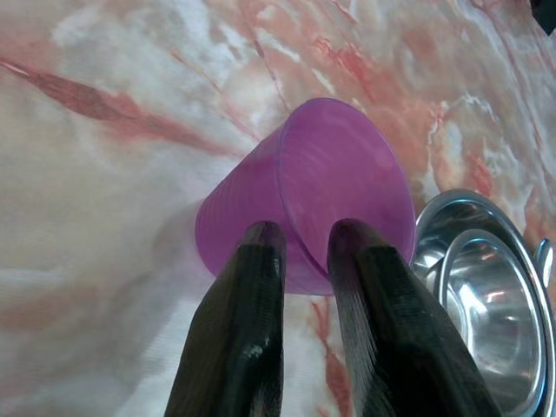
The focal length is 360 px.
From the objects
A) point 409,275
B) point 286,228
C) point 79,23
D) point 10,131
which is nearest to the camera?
point 409,275

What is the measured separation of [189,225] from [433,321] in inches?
5.09

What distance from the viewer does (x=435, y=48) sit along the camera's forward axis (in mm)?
381

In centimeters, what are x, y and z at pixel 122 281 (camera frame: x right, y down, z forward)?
(-6.6, 3.0, 14.4)

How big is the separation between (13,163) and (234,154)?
100 millimetres

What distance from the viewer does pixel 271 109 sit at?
8.78 inches

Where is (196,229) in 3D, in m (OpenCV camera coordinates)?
(-0.041, 0.010, 0.168)

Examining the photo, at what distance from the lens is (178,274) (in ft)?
0.515

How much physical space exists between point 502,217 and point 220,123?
0.697 feet

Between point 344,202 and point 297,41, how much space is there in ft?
0.527

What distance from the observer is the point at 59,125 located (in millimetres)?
152

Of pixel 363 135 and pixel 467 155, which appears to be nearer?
pixel 363 135

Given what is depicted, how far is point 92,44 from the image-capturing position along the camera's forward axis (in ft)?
0.563

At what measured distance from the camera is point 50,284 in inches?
5.15

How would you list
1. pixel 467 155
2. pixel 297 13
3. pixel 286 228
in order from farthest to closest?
pixel 467 155 > pixel 297 13 > pixel 286 228

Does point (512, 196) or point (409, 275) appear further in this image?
point (512, 196)

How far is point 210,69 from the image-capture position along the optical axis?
20.7 centimetres

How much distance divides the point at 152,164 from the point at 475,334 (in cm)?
24.3

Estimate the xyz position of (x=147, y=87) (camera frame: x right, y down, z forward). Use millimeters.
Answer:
(-70, -63, 181)

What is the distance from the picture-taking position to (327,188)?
157 mm

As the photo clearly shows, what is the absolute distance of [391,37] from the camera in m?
0.335

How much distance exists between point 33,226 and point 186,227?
60 millimetres

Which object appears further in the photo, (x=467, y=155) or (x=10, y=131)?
(x=467, y=155)
